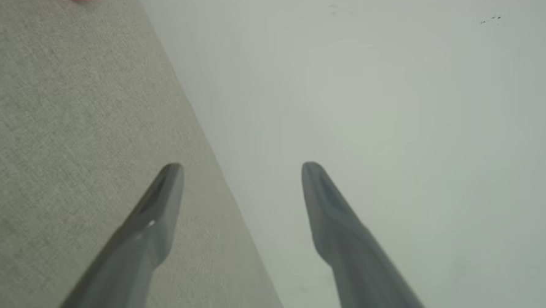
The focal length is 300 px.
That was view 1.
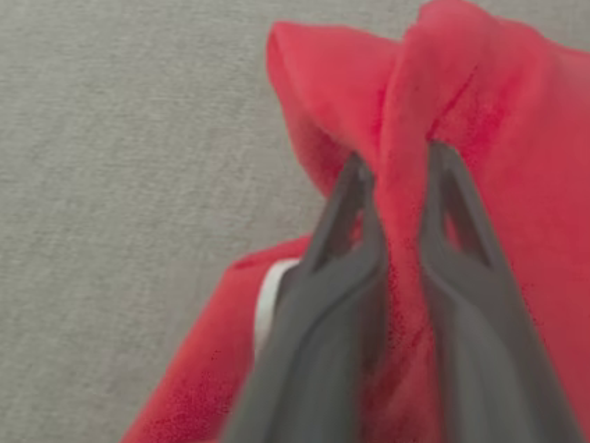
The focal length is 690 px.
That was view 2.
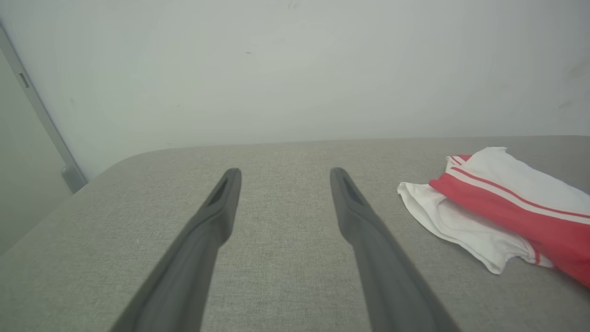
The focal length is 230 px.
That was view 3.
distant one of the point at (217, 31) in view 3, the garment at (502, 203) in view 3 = The point at (217, 31) in view 3
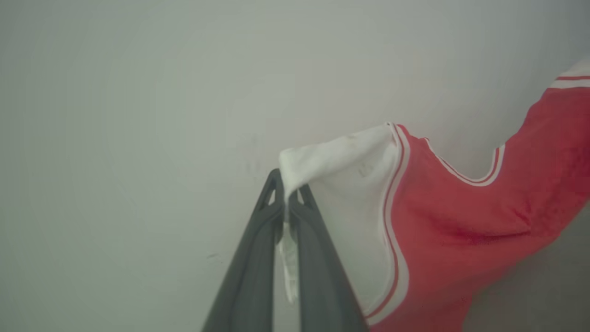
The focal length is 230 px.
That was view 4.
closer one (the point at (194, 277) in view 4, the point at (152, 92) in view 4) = The point at (152, 92) in view 4
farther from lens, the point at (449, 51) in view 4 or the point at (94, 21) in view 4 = The point at (449, 51) in view 4
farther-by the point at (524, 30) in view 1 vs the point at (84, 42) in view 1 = 12.8 inches
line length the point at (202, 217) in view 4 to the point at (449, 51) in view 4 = 15.5 inches
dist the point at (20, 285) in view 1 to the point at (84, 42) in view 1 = 7.2 inches
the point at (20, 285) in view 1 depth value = 5.8 inches
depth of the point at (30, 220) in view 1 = 6.2 inches
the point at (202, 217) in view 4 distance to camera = 11.7 inches
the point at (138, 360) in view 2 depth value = 9.5 inches
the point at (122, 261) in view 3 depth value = 9.2 inches
